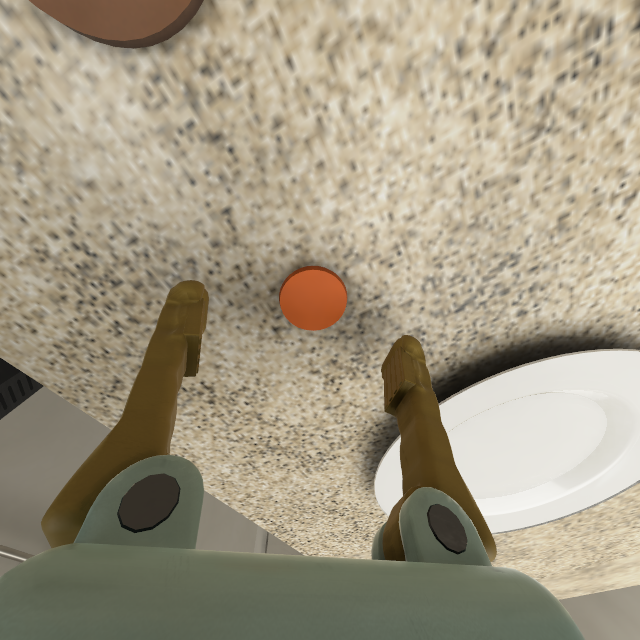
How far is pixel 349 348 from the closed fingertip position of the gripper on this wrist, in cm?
5.0

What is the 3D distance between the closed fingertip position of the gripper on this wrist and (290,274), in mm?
34

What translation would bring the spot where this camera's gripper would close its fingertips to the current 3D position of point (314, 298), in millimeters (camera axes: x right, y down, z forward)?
(6, -19, 9)

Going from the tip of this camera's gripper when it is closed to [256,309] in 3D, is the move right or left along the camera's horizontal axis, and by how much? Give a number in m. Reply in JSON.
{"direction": "left", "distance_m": 0.032}

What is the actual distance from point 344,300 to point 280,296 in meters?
0.04

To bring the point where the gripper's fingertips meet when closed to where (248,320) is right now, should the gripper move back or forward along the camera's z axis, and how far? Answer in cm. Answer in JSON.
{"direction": "forward", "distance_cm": 2.3}

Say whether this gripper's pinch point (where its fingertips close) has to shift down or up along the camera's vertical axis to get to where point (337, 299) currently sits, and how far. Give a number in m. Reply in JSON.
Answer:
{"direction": "up", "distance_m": 0.019}

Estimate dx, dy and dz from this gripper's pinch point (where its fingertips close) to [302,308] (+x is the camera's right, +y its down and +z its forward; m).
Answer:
(-0.002, -0.013, 0.011)

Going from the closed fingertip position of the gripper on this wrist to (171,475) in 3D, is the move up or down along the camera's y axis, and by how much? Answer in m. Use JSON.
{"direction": "down", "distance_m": 0.025}

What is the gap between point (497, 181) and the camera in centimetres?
12.5

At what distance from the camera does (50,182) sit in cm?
11.6

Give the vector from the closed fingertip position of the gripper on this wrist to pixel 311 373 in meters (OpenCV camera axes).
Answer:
(0.002, 0.034, 0.048)

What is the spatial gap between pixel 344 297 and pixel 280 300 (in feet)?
0.12

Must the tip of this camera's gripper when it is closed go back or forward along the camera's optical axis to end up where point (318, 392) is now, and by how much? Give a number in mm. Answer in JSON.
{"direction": "forward", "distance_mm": 58}

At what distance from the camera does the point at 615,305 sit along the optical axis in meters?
0.17

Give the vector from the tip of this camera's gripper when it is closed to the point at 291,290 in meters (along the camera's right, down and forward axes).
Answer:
(-0.008, -0.023, 0.005)

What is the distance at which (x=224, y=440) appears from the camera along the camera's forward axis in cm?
21.7

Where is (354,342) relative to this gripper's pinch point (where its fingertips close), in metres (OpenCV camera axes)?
(0.033, 0.010, 0.035)

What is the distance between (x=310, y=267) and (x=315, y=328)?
0.04 metres

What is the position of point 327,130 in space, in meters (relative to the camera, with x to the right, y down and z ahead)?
(0.003, -0.087, 0.111)
